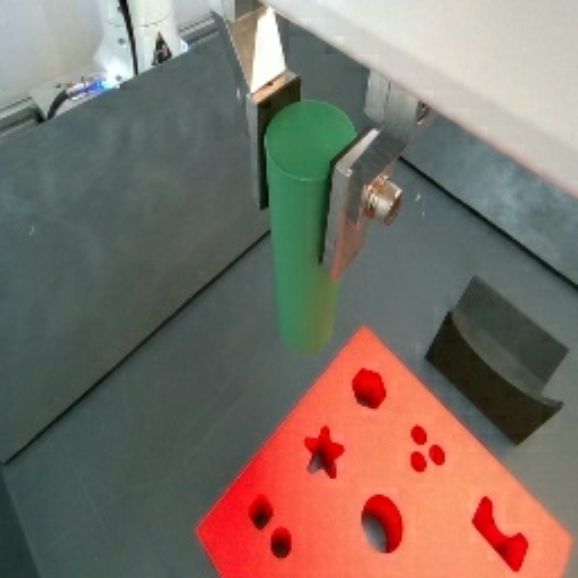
[request] Based on this photo, what's the distance between the smooth green peg @ (301, 229) and the red block @ (382, 463)? [cm]
[reply] 24.5
[request] Between the red block @ (382, 463) and the smooth green peg @ (301, 229), which is nearer the lens?
[reply] smooth green peg
[request] how far is pixel (44, 23) from pixel (346, 254) in real life
[cm]
[reply] 70.1
[request] the depth at pixel (44, 23)? [cm]
[reply] 58.8
